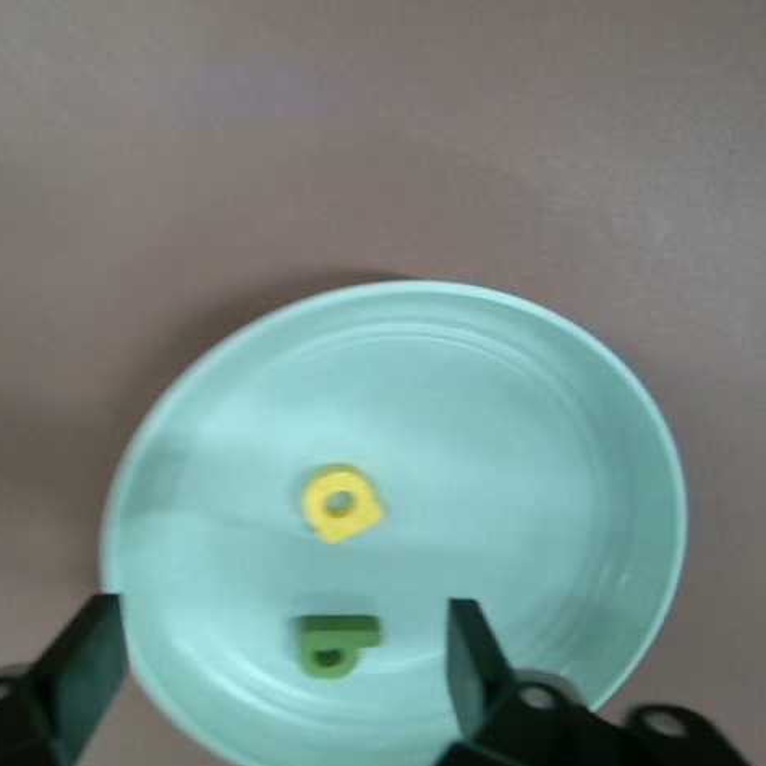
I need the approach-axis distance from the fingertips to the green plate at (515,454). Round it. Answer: 6 cm.
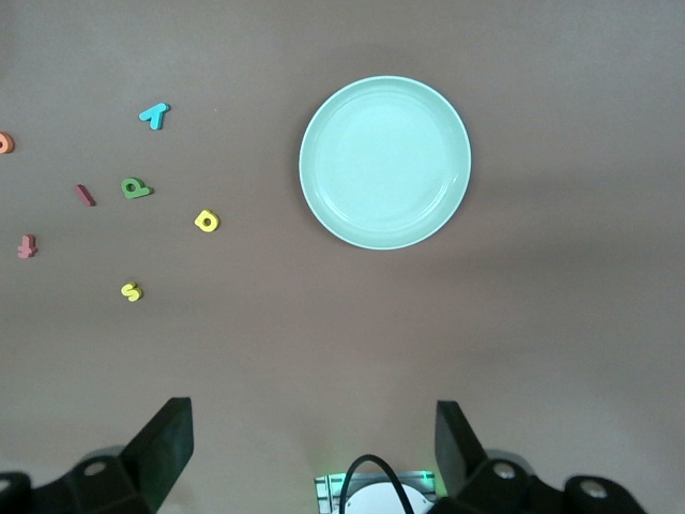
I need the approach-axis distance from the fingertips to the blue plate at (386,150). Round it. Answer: 35 cm.
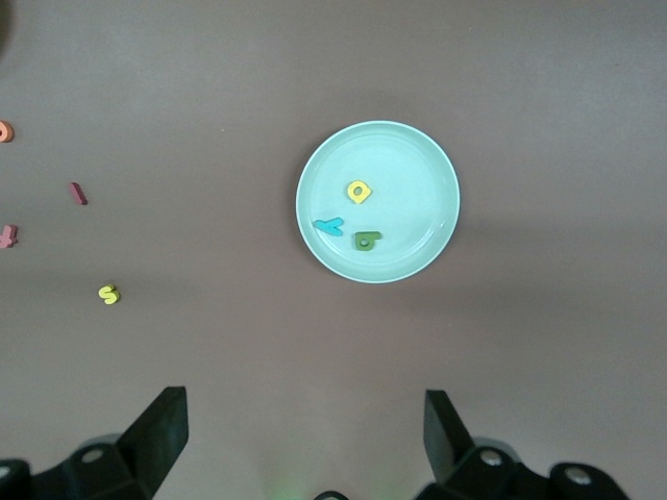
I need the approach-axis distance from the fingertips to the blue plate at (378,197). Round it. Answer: 35 cm.
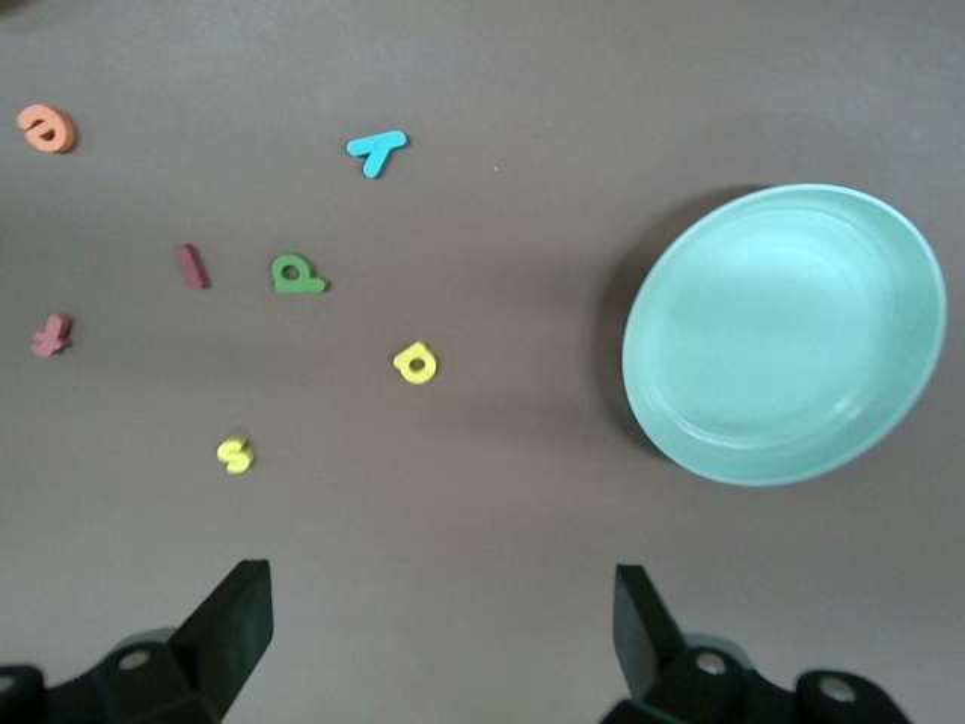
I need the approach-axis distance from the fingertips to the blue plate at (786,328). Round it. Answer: 22 cm.
